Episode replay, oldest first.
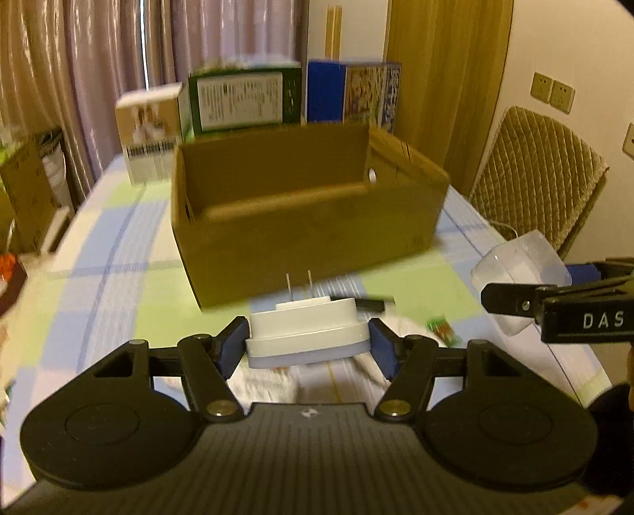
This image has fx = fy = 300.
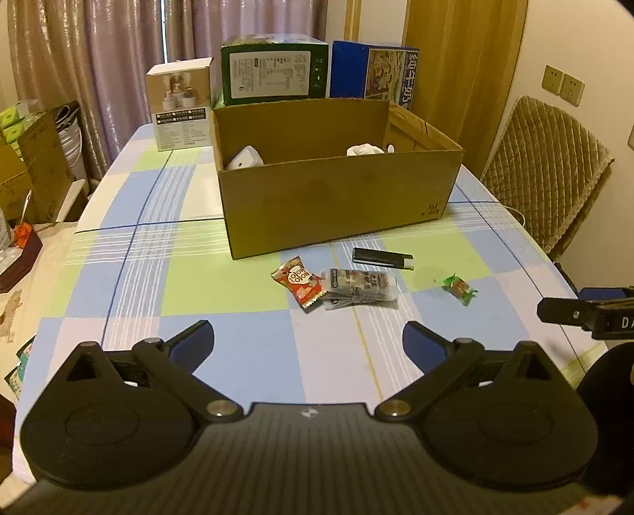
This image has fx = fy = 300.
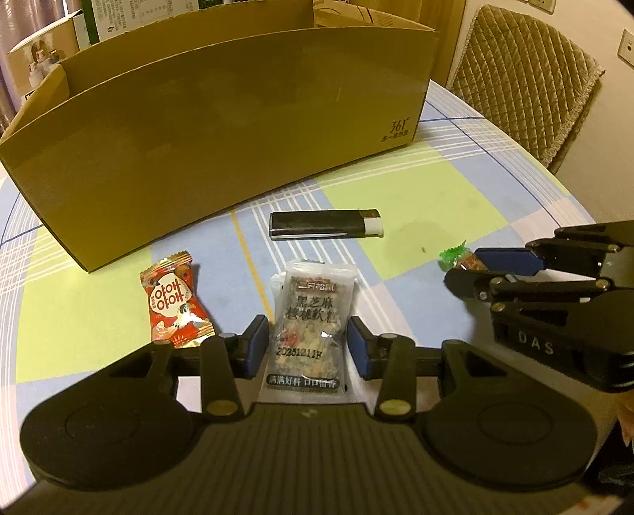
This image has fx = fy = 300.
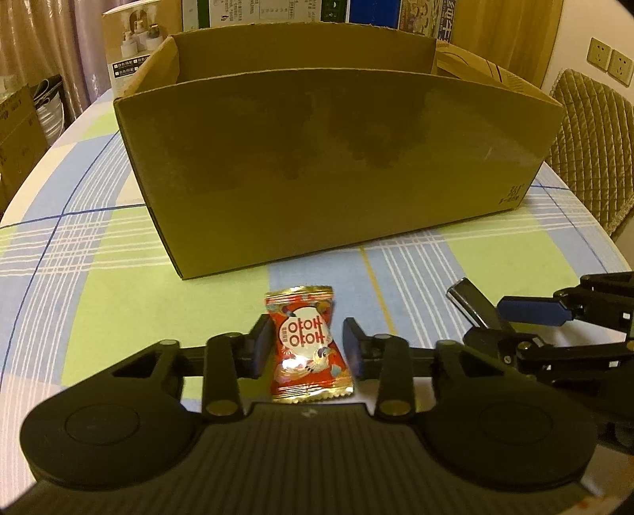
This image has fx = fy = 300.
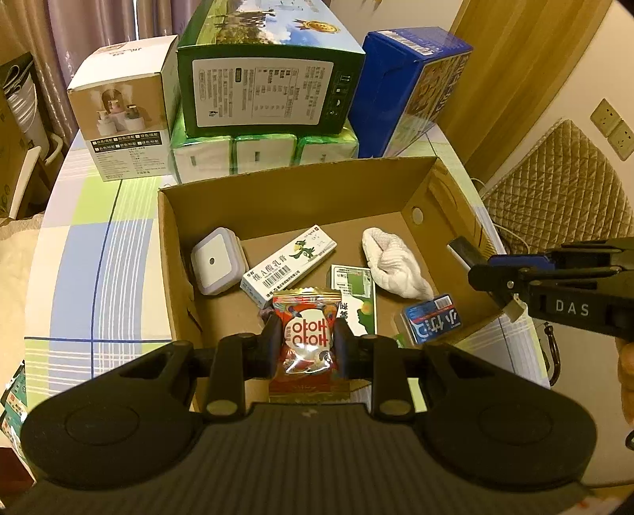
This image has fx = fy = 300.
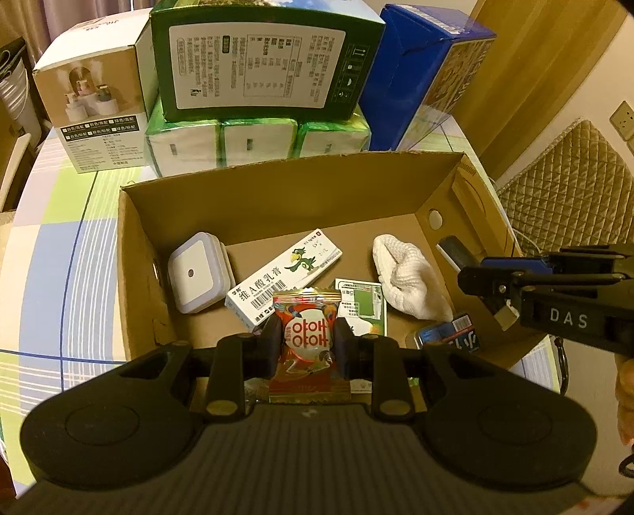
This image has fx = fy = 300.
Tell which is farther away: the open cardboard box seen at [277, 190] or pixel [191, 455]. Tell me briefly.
the open cardboard box seen at [277, 190]
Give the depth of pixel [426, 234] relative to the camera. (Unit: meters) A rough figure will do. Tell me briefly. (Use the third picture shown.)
The camera is 0.22 metres from pixel [426, 234].
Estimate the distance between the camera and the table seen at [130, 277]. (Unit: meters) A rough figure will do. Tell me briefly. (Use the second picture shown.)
0.33 metres or so.
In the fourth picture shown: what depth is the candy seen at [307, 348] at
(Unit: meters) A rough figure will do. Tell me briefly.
The camera is 0.14 metres from the candy seen at [307, 348].
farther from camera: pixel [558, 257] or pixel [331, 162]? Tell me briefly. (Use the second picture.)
Pixel [558, 257] sits farther back.
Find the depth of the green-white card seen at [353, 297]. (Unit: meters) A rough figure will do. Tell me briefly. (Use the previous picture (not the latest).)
Approximately 0.34 metres.
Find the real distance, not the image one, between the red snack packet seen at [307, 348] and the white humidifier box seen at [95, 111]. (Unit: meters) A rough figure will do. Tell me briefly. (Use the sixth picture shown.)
Estimated: 0.33 metres.
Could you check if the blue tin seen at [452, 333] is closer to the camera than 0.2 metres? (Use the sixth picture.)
no
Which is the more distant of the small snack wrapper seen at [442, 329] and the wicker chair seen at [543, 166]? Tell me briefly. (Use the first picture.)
That's the wicker chair.
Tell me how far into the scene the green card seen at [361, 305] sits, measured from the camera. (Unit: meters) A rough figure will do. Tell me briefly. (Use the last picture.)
About 0.29 metres.
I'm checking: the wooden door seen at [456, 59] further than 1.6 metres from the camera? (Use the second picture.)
no
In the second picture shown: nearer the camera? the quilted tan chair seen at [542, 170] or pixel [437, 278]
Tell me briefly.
Pretty sure it's pixel [437, 278].
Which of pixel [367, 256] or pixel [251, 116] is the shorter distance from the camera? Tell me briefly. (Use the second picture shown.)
Pixel [367, 256] is nearer.
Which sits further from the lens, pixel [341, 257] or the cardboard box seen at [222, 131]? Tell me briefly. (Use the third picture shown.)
It would be pixel [341, 257].
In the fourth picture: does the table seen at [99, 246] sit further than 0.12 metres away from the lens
yes
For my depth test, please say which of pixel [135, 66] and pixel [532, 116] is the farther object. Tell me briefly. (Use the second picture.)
I think pixel [135, 66].
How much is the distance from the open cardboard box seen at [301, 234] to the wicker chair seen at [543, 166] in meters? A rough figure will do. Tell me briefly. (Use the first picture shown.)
approx 0.84 metres
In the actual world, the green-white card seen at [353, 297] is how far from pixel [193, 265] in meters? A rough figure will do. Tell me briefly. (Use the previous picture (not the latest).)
Approximately 0.19 metres.
